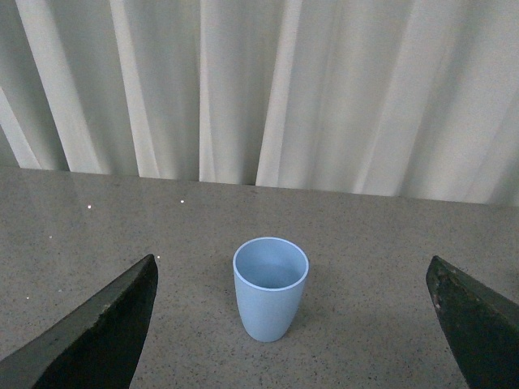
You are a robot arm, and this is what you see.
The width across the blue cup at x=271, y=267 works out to 7 cm.
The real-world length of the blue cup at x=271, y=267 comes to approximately 12 cm.
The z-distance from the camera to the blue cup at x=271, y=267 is 38 cm.
